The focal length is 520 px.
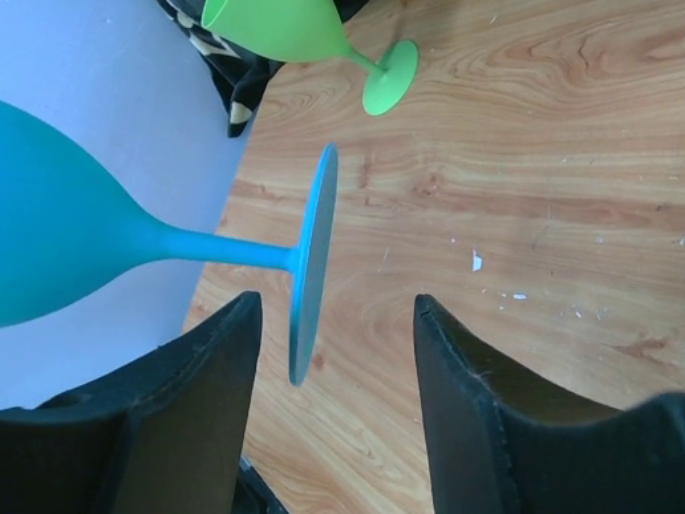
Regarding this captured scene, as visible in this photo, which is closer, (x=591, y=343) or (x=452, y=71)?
(x=591, y=343)

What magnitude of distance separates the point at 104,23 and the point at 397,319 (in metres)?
0.572

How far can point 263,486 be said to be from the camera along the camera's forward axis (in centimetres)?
44.6

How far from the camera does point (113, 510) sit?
64mm

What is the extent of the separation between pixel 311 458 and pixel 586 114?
312 millimetres

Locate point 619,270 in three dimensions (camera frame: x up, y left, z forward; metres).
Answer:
(-0.007, -0.137, 0.250)

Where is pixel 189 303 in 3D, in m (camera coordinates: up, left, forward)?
(-0.069, 0.230, 0.787)

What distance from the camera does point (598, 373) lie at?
24.5 cm

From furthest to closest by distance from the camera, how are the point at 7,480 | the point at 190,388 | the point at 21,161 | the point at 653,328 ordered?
the point at 653,328, the point at 21,161, the point at 190,388, the point at 7,480

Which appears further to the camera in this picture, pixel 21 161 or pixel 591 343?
pixel 591 343

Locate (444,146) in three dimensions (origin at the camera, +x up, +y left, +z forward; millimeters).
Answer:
(83, -76, 383)

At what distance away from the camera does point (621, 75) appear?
278mm

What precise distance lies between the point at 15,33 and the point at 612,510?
765 millimetres

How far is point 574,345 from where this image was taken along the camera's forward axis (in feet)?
0.846

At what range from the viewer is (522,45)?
346 mm

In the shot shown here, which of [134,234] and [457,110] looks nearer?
[134,234]

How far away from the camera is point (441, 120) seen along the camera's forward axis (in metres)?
0.395

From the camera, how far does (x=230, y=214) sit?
69.9cm

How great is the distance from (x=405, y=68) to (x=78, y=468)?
44.8 cm

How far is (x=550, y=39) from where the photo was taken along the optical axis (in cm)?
32.8

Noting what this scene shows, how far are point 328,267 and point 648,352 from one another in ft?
0.926

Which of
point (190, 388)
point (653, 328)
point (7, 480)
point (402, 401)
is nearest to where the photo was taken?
point (7, 480)

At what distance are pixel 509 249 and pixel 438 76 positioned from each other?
0.179 metres
